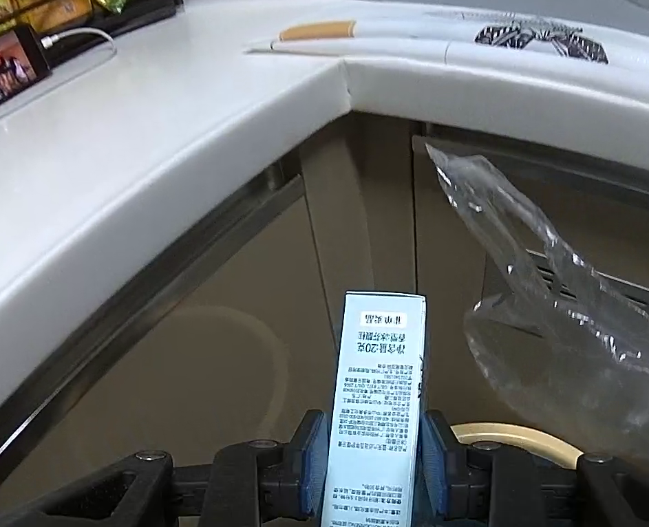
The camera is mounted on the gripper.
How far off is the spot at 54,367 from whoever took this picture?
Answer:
about 21.3 centimetres
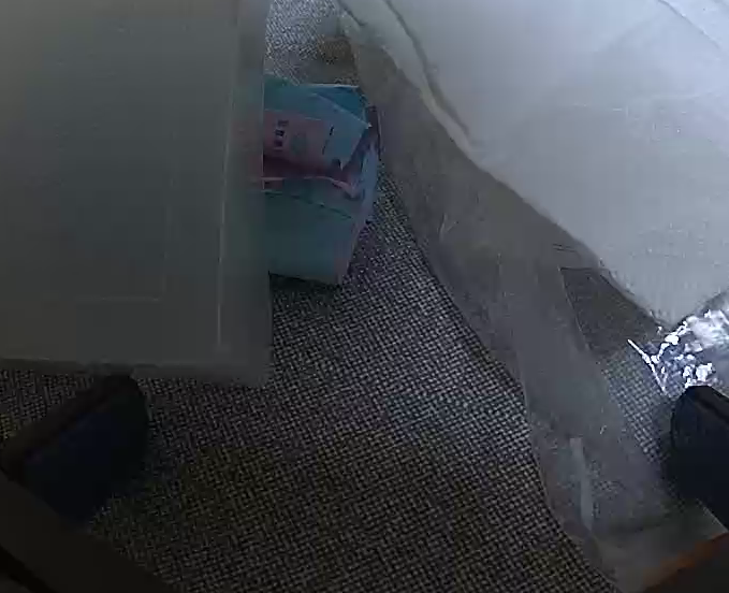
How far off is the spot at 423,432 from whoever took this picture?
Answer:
about 14.5 centimetres
